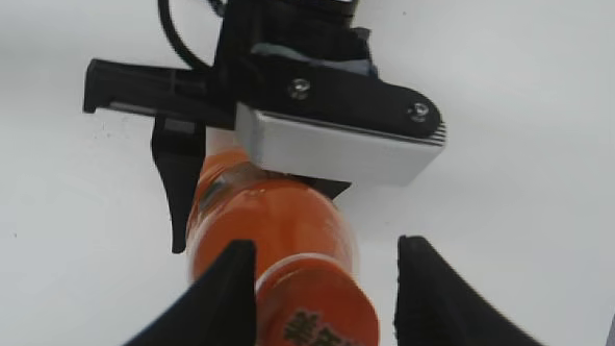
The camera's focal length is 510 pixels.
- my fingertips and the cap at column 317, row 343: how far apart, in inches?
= 0.6
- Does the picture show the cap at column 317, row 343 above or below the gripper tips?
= below
